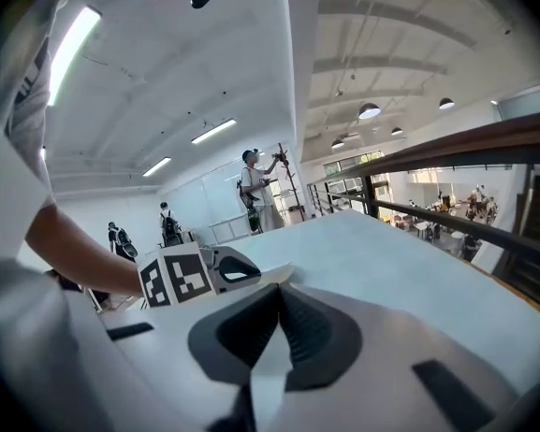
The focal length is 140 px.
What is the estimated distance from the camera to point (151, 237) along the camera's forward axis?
4352mm

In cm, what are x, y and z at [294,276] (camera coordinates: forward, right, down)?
(34.5, 6.2, 15.6)

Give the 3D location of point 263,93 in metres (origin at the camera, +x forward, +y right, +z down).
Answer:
(2.852, -0.198, -3.057)

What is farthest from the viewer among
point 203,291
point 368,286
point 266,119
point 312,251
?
point 266,119

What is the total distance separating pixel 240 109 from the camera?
10.802 feet

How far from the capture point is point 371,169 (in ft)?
1.973

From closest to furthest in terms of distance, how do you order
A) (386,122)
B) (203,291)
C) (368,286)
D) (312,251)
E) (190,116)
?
1. (203,291)
2. (368,286)
3. (312,251)
4. (190,116)
5. (386,122)

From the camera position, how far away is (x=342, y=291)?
9.31 inches

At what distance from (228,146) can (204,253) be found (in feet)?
15.121

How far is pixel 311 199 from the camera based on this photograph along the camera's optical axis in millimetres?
4119

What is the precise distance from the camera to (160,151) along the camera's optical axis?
3.728 meters

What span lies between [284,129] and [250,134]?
100.8 cm

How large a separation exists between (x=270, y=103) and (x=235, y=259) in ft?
14.453

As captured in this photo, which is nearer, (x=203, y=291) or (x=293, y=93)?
(x=203, y=291)

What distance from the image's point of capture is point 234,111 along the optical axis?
3.300 metres

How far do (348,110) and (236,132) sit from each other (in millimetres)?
4069

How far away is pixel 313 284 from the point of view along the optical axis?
28.8 cm

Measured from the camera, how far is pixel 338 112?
407.6cm

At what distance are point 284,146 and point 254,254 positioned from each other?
389.8 cm

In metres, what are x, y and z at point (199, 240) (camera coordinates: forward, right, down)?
(4.934, -2.601, 0.918)

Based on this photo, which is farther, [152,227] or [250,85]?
[152,227]

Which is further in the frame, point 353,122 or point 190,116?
point 353,122

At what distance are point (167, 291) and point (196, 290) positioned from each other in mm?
33
